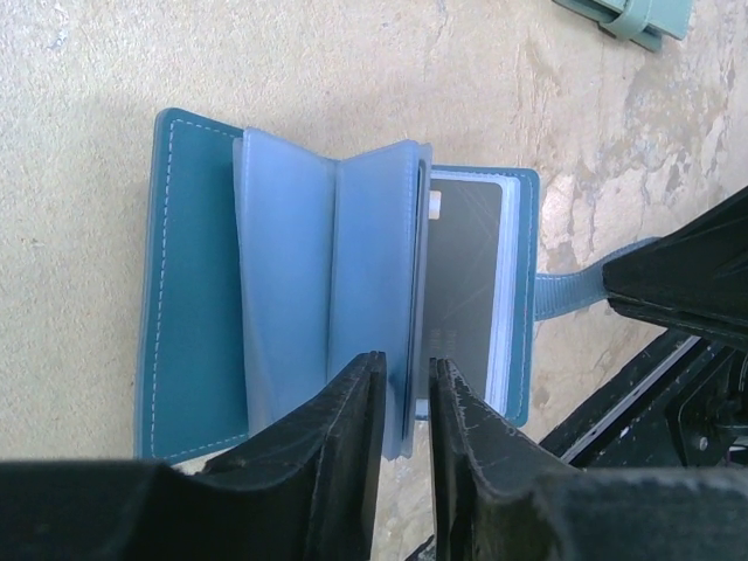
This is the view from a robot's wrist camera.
From the end effector fingertips to the grey card at (x=461, y=260) it is 5.9 cm.
